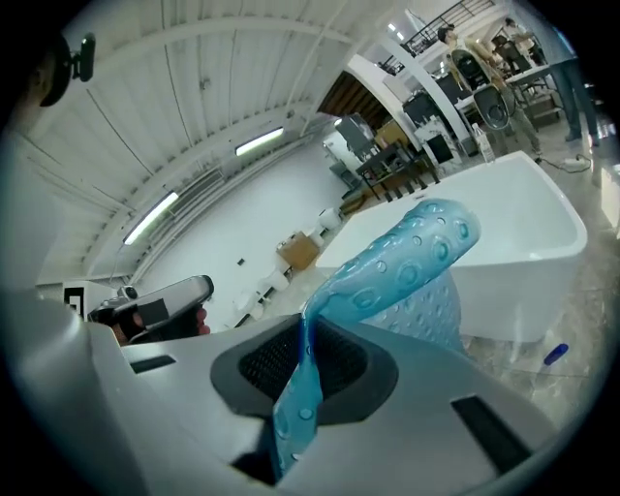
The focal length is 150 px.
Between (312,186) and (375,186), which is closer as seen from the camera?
(375,186)

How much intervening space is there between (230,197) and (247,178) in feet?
2.182

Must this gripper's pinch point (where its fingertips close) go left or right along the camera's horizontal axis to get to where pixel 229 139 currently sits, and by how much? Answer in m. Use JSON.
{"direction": "left", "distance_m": 1.378}

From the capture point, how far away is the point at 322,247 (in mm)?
3502

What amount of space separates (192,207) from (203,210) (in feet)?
1.439

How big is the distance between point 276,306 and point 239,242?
5.841 feet

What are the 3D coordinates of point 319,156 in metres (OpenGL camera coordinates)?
(0.290, 2.977, -4.518)

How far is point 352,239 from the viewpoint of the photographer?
3.927 ft

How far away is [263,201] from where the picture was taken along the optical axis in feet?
12.046

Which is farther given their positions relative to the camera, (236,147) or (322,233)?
(322,233)

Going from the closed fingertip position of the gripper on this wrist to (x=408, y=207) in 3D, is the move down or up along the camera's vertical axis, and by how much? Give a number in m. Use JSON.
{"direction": "up", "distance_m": 0.310}

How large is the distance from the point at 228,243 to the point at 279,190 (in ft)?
6.400

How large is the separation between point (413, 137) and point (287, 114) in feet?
8.216

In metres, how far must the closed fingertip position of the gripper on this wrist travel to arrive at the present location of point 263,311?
3.274

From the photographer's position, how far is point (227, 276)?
10.454 feet

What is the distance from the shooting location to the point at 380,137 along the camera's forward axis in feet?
8.148

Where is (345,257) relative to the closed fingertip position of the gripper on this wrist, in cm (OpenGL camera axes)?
(26.3, -4.1, -95.5)

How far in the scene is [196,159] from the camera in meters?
1.729

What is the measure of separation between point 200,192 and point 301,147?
11.106 ft

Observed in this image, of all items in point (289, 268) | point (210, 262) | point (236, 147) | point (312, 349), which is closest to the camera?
point (312, 349)

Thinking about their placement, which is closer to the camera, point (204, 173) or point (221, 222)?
point (204, 173)

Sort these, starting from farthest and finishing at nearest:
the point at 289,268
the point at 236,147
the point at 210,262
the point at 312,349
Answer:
the point at 289,268 > the point at 210,262 > the point at 236,147 > the point at 312,349

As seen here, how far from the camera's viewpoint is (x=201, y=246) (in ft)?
9.780

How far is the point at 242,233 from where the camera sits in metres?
3.402

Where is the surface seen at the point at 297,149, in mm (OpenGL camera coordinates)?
(-406, 3026, -4196)

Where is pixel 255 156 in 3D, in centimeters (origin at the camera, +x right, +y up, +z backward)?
(-147.0, 234.0, -342.2)

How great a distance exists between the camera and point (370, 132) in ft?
9.532
